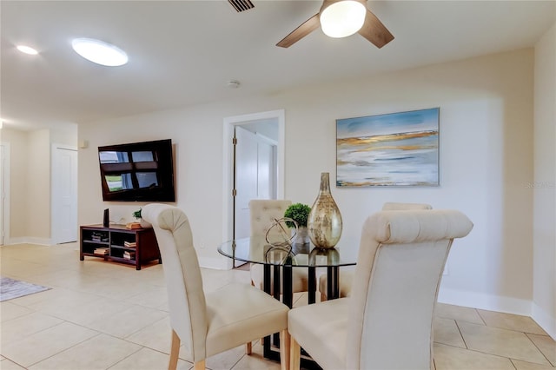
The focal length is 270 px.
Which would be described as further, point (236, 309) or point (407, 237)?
point (236, 309)

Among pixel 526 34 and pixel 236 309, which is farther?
pixel 526 34

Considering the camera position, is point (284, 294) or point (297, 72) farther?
point (297, 72)

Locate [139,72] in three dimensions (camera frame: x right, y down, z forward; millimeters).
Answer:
(-1491, -1210, 2910)

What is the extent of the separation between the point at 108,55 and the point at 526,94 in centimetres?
375

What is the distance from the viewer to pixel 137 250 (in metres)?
3.79

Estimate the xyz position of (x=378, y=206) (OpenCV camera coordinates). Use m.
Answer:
(1.09, 0.23, 2.94)

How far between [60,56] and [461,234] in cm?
342

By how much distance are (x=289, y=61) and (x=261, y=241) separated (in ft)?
5.79

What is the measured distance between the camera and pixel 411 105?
2.81 metres

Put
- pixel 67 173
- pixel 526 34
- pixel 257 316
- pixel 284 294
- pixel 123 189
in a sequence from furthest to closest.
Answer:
1. pixel 67 173
2. pixel 123 189
3. pixel 526 34
4. pixel 284 294
5. pixel 257 316

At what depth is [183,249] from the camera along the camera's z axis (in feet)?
3.84

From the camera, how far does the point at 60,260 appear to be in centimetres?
432

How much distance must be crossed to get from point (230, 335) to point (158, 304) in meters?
1.67

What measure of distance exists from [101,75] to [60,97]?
1259mm

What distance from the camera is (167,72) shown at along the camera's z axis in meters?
2.92

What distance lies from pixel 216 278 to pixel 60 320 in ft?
5.05

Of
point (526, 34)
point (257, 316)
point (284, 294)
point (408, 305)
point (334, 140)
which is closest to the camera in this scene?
point (408, 305)

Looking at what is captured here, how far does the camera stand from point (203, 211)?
3951 mm

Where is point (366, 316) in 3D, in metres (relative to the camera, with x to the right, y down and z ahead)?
(0.30, 0.45, 0.93)

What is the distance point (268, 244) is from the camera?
1.97m

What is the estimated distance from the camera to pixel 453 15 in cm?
196

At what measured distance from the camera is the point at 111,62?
2.55m
